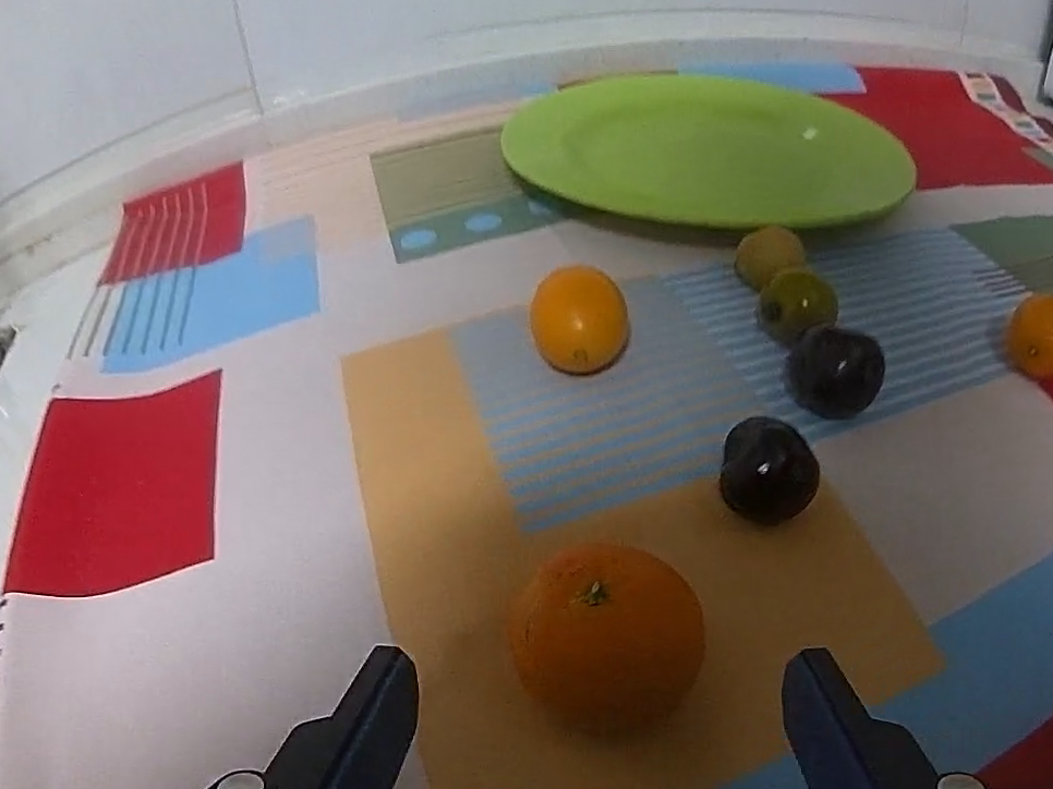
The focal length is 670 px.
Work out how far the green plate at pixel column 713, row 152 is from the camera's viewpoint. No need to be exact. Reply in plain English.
Close to 0.33 m.
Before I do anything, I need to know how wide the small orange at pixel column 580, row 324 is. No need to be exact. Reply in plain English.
Approximately 0.03 m.
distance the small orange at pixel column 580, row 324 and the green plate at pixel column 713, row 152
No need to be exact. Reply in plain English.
Estimated: 0.20 m.
